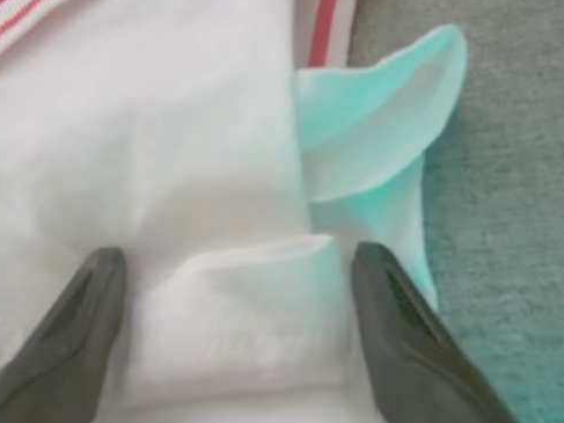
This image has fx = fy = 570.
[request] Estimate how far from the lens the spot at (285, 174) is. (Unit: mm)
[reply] 95 mm
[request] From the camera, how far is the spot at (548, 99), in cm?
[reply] 10.9 cm
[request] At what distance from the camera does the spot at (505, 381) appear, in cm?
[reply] 8.7 cm
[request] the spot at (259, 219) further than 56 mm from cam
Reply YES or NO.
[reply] YES
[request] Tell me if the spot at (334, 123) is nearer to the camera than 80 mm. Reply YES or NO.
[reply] NO
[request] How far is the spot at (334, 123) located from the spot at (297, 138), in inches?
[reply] 0.4 in
